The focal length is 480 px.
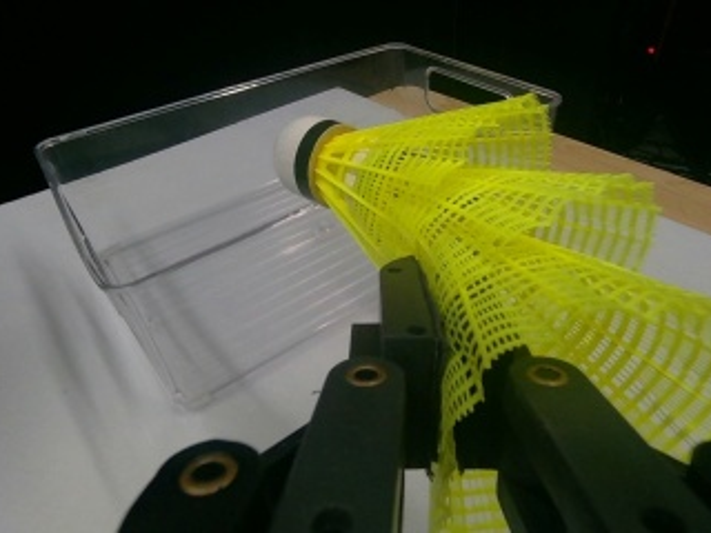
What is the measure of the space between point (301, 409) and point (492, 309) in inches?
6.24

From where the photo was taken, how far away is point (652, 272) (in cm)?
26.7

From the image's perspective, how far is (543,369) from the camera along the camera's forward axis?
70 mm

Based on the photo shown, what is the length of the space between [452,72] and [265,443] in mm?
273

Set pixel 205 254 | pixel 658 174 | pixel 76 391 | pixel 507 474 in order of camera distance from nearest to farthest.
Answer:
pixel 507 474
pixel 205 254
pixel 76 391
pixel 658 174

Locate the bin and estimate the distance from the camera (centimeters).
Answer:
[174,300], 19.0 centimeters

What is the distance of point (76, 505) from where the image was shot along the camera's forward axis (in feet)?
0.647

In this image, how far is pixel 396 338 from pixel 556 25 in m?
1.422

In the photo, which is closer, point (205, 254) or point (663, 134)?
point (205, 254)

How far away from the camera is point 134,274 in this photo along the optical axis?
0.303m

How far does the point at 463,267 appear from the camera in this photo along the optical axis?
92mm

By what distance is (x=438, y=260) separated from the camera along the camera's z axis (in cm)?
9.5

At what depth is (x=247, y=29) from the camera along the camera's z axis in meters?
0.899

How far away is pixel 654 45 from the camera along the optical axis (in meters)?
1.545

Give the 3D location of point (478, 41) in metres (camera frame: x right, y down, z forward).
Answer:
(0.340, -0.620, 1.302)

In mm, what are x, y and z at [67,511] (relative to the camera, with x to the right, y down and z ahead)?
(-112, 96, 196)

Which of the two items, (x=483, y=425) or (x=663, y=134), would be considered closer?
(x=483, y=425)

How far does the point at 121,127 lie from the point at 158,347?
0.500 feet
